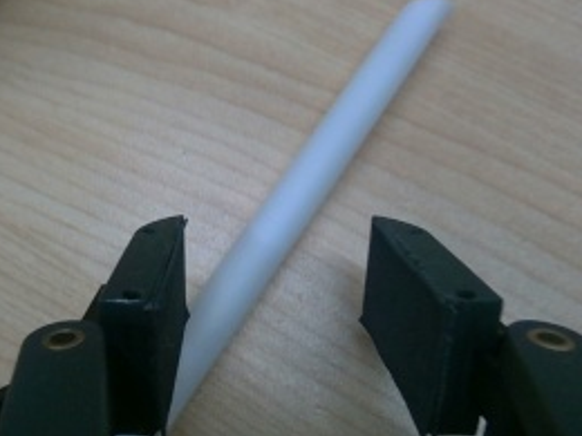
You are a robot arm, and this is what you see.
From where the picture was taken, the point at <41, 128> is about 13.4cm away.
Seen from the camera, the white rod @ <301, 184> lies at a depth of 12.5cm.
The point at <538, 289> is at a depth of 12.6cm.
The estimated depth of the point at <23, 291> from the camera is 11.9cm.
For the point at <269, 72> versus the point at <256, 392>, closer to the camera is the point at <256, 392>.
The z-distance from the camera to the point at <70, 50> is 14.3cm.
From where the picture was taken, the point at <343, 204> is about 13.1cm away.
